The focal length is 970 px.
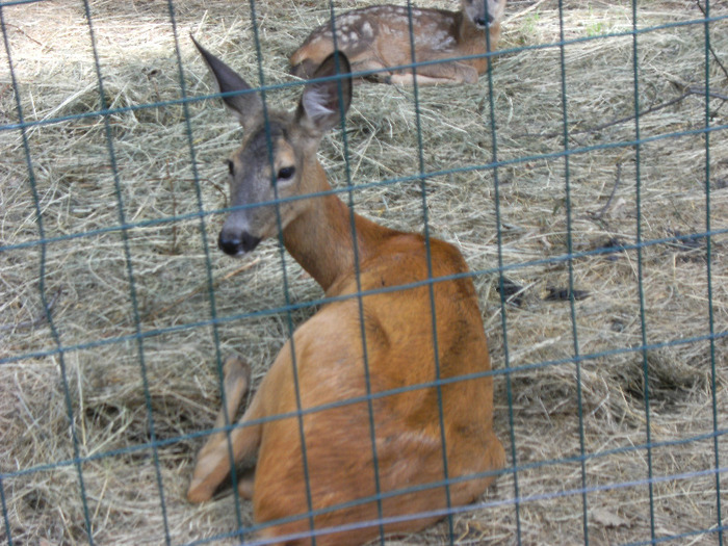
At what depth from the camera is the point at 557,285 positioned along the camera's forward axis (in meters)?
4.95

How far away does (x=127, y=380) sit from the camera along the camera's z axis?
4039 mm

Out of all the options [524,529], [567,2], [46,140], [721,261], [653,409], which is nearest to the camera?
[524,529]

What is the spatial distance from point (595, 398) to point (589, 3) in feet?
18.3

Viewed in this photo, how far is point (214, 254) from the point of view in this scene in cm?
524

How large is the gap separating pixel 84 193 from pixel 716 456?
3915 mm

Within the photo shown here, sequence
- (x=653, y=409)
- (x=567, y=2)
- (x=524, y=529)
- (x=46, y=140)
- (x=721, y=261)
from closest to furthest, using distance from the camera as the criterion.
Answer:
(x=524, y=529) → (x=653, y=409) → (x=721, y=261) → (x=46, y=140) → (x=567, y=2)

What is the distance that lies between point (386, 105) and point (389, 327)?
3420 mm

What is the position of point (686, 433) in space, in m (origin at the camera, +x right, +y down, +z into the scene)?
(1.29, 0.64, 3.88)

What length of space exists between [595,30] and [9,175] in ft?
15.7

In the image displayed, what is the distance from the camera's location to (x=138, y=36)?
765 centimetres

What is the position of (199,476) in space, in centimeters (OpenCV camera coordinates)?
(-61, 75, 358)

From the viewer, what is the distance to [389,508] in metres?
3.15

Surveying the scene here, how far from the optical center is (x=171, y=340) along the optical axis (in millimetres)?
4406

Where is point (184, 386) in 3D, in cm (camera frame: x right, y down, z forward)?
(-75, 47, 406)

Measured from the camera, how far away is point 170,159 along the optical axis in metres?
5.98

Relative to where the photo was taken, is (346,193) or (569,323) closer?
(569,323)

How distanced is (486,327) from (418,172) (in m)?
1.75

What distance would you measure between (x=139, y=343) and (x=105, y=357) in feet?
5.06

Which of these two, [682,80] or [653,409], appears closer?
[653,409]

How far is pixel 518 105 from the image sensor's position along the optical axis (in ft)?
22.9

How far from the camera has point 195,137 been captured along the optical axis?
6.22m

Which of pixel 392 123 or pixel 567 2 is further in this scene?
pixel 567 2
